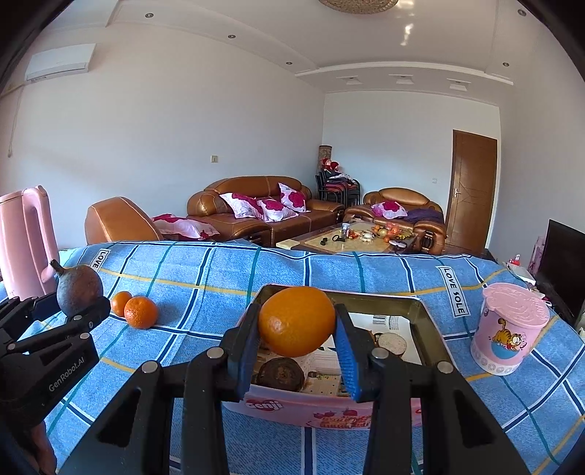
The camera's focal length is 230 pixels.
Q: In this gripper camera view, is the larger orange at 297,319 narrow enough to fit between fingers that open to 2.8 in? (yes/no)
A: Yes.
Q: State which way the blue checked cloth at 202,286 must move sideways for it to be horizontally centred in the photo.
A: Right.
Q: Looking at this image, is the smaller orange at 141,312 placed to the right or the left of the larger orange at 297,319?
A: Left.
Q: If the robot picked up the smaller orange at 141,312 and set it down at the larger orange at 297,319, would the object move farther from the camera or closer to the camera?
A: Closer.
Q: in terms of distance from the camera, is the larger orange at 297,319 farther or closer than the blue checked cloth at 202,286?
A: Closer.
